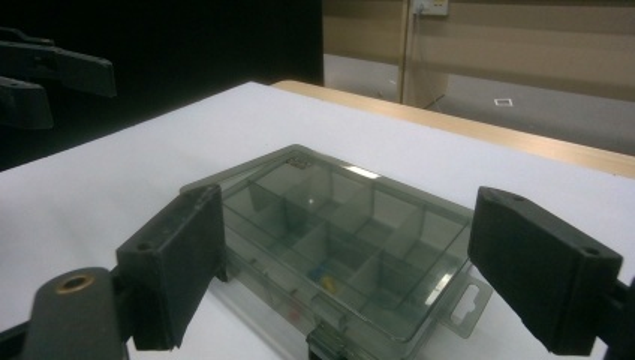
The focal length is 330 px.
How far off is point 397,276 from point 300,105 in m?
0.38

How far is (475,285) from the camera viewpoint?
8.57 inches

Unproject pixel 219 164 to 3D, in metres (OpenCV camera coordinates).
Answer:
(-0.121, -0.019, 0.405)

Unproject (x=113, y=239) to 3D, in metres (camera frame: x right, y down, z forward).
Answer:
(-0.193, 0.056, 0.306)

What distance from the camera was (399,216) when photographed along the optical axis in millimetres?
280

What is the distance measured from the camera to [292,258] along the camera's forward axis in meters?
0.23

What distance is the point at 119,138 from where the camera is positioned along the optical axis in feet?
1.57

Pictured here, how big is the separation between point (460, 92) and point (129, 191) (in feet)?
7.66

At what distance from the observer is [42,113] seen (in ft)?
0.57

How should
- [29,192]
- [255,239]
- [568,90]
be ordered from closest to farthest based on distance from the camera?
[255,239], [29,192], [568,90]

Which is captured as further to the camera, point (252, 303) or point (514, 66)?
point (514, 66)

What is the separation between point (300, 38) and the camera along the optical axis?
1288mm

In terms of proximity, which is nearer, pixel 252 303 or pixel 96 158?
pixel 252 303

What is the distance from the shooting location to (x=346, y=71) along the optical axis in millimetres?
2809

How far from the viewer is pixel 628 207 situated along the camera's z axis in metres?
0.29

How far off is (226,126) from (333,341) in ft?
1.27

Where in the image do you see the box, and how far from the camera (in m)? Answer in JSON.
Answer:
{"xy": [337, 240], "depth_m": 0.248}

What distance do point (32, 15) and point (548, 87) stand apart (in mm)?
1743
